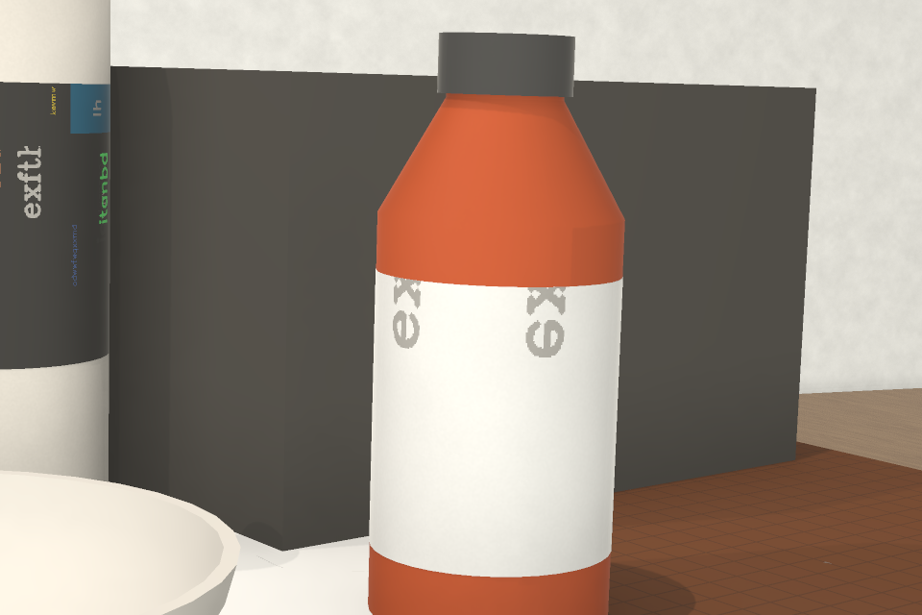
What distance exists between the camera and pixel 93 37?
1.530 feet

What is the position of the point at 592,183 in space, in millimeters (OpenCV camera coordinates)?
(28, -27, 375)

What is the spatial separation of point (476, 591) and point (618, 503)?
0.456ft

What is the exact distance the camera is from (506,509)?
0.369 metres

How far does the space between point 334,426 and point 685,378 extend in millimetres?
130

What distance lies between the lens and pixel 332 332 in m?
0.442

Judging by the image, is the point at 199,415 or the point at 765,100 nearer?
the point at 199,415

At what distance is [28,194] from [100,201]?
0.97 inches

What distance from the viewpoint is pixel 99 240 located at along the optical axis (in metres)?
0.477

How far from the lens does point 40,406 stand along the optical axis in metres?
0.465

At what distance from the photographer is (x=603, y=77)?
4.389 meters

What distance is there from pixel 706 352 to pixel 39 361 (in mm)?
200

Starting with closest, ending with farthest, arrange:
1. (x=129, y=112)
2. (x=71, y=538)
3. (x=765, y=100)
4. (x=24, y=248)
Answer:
(x=71, y=538) → (x=24, y=248) → (x=129, y=112) → (x=765, y=100)

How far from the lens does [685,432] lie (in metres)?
0.532

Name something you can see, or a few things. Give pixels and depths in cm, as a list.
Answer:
- bottle (496, 348): 36.4 cm

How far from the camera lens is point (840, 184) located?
470.1cm

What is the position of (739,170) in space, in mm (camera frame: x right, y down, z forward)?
(85, -42, 533)
